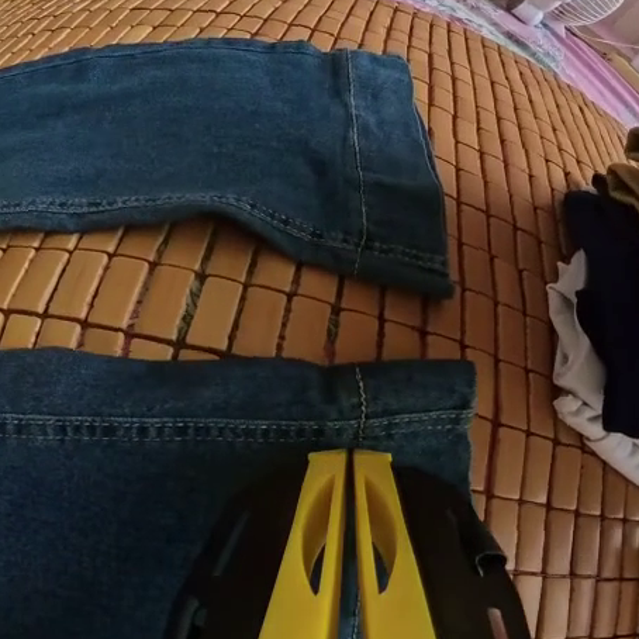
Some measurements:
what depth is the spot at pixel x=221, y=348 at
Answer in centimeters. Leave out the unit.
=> 18.1
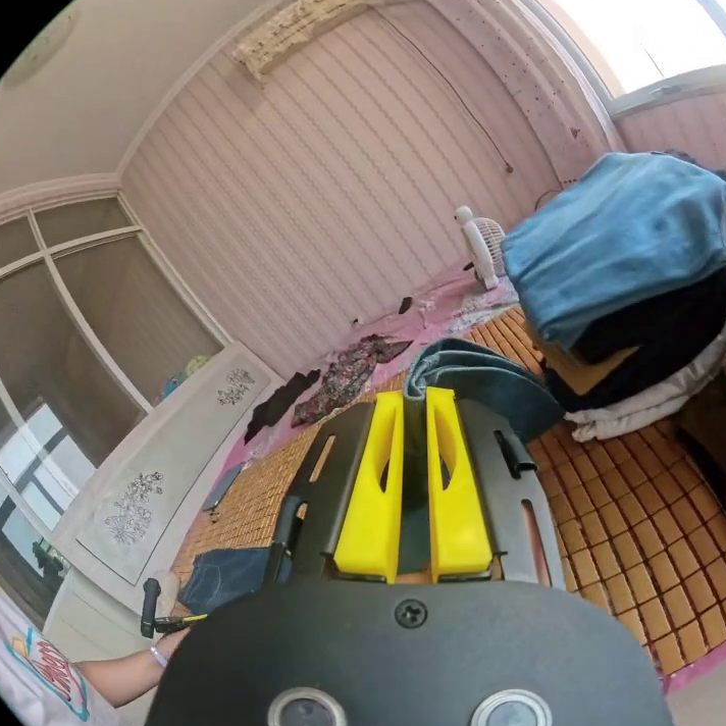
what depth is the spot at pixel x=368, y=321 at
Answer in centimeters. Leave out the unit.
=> 201.1
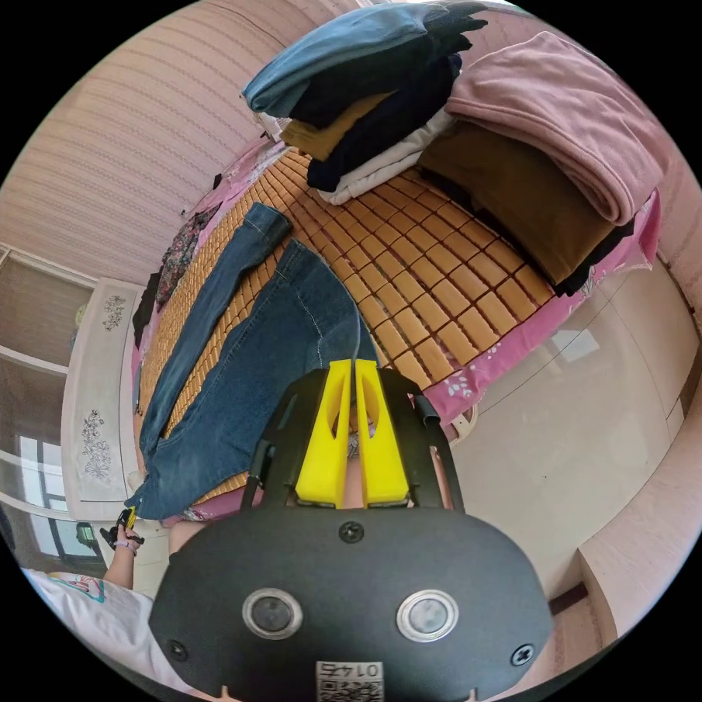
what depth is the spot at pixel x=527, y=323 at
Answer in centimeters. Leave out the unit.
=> 15.8
